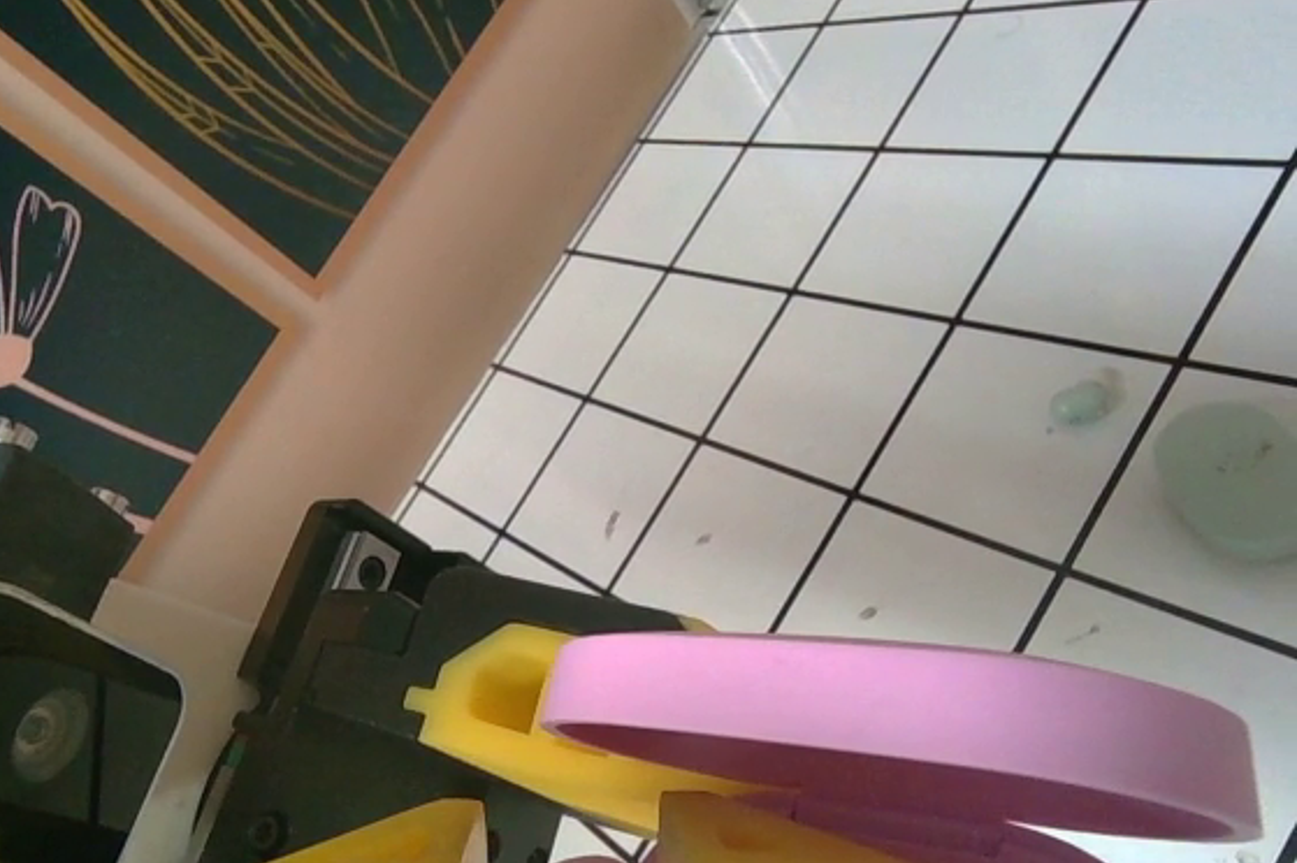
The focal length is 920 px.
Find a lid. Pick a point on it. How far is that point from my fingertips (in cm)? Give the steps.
Where the fingertips would meet: at (574, 844), depth ≈ 9.3 cm
Lid: at (959, 734), depth ≈ 6.7 cm
Forward = object depth - fingertip depth = 6.7 - 9.3 = -2.6 cm
Right of the fingertips ≈ 2.8 cm
Down from the fingertips ≈ -1.8 cm
Distance = sqrt(forward^2 + right^2 + down^2) = sqrt((-2.6)^2 + 2.8^2 + (-1.8)^2) = 4.2 cm
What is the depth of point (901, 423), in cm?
43.7
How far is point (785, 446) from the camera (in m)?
0.473
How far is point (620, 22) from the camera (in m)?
0.735
